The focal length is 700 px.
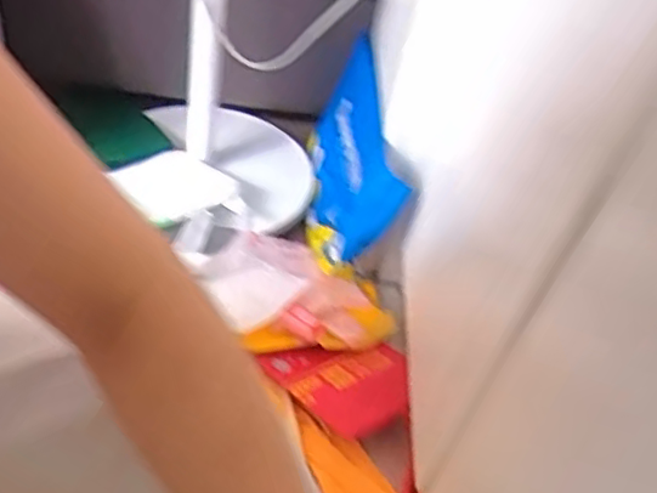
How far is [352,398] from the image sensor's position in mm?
822

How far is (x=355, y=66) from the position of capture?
3.521 feet

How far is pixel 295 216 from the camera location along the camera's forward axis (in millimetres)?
1069

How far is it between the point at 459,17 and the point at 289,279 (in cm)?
61.0

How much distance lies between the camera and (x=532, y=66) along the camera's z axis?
1.21 m

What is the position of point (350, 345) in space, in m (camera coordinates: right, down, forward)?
(0.022, 0.123, 0.851)

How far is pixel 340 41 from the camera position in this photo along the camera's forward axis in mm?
1160

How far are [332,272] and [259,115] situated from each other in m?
0.38

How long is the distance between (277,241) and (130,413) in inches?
28.47

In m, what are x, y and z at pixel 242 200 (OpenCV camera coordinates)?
(-0.125, -0.056, 0.993)

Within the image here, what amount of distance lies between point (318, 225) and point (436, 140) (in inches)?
21.56

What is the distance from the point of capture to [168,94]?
1.12m

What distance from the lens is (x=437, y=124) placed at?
1.47 m

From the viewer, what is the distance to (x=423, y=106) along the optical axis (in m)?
1.47

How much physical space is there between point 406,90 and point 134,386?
4.167 feet

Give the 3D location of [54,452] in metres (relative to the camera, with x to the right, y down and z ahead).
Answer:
(-0.143, 0.106, 0.336)

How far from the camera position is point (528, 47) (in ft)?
3.91
